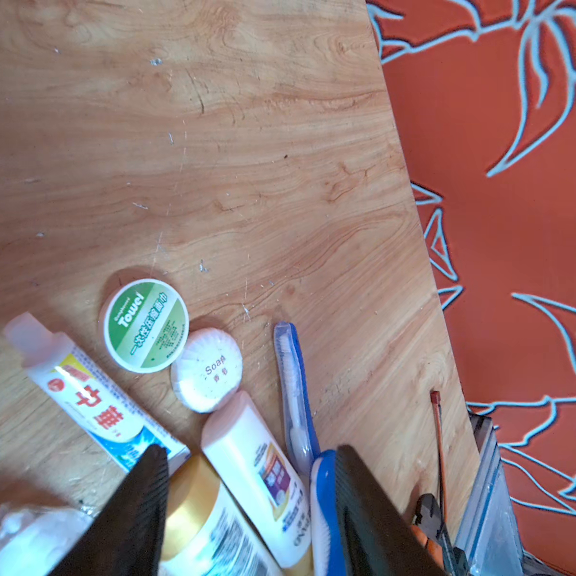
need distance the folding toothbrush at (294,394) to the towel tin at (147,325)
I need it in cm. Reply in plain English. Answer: Estimated: 11.8 centimeters.
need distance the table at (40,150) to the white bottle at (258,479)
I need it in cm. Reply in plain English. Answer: Estimated: 19.6 centimeters.
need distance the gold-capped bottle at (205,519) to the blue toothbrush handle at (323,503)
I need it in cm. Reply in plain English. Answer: Estimated: 8.4 centimeters.
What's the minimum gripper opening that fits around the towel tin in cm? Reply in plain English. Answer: It's about 4.5 centimeters across.
